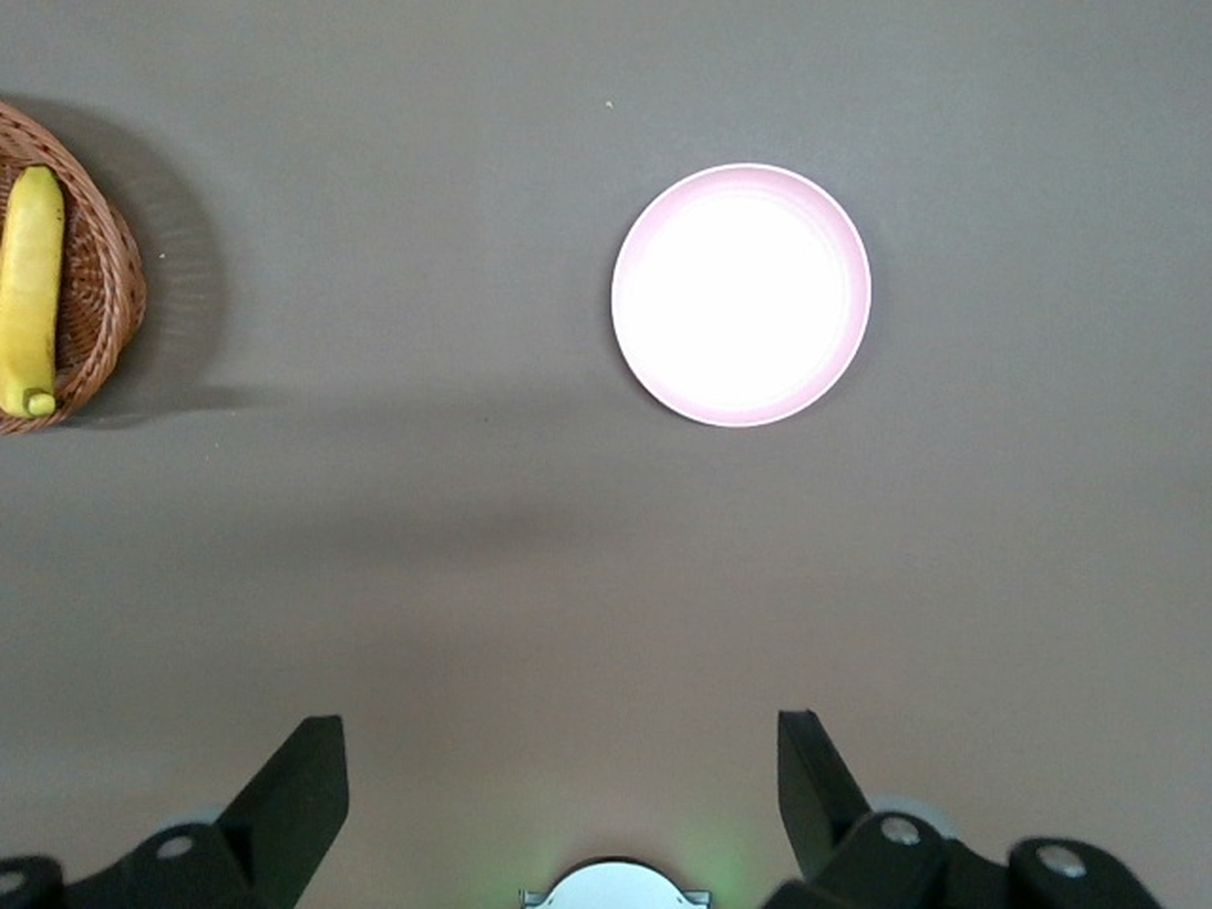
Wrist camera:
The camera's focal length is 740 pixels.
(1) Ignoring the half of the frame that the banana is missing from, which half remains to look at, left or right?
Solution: left
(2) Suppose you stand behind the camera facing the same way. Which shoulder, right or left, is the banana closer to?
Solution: left
